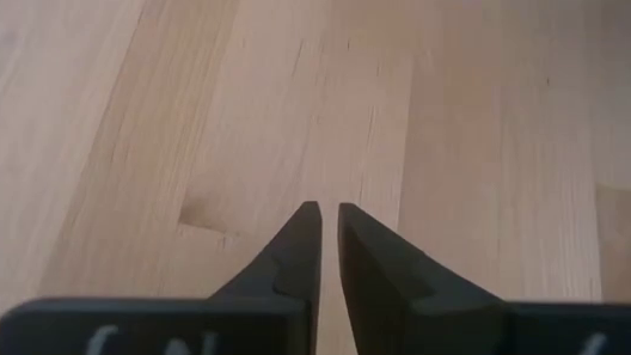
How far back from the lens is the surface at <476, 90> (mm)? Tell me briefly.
The depth is 201 mm.
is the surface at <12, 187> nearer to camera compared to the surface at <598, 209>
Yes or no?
yes
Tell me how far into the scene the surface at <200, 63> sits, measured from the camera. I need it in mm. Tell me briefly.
Somewhere near 182 mm.
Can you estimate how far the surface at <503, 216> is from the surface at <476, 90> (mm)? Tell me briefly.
Close to 65 mm.
